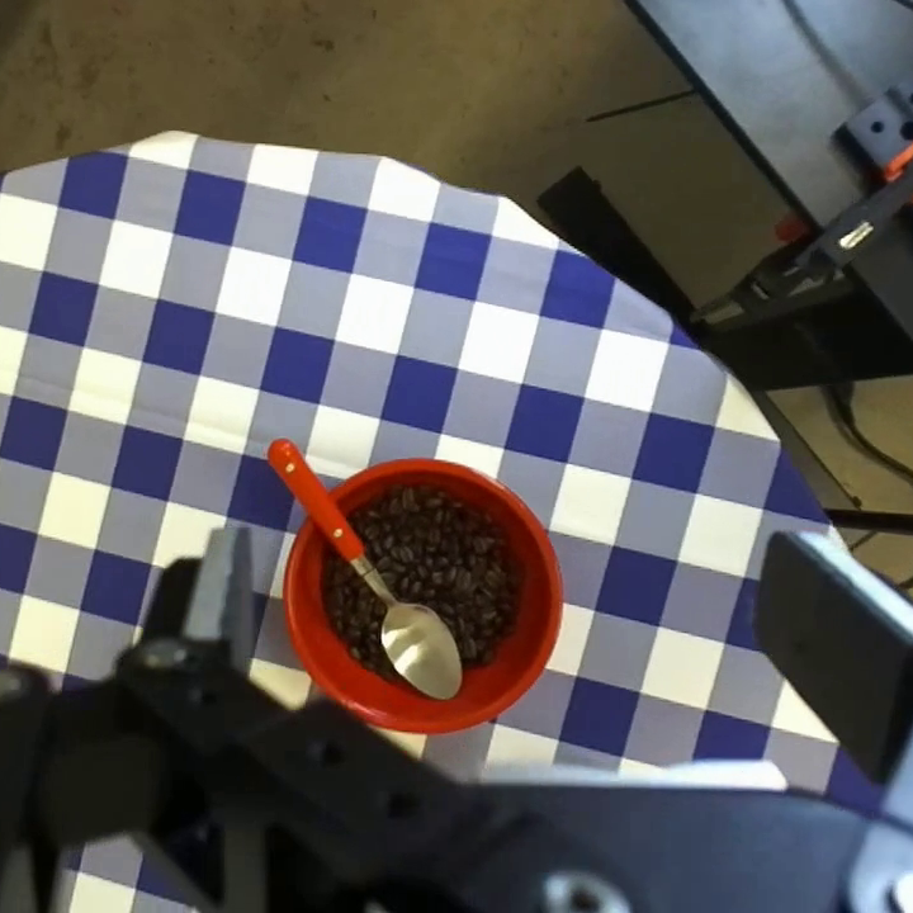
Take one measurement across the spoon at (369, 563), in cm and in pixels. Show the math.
True size ~ 16.4 cm
Edges: (316, 475), (451, 696)
Size in the image = sqrt((451 - 316)**2 + (696 - 475)**2) = 259 px
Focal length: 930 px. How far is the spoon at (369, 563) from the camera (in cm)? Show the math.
Depth = focal length * true size / size in the image = 930 * 16.4 / 259 = 58.9 cm
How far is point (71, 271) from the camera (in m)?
0.63
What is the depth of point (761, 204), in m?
1.36
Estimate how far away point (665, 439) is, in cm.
58.7
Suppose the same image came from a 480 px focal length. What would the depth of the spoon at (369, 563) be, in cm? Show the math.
Depth = focal length * true size / size in the image = 480 * 16.4 / 259 = 30.4 cm
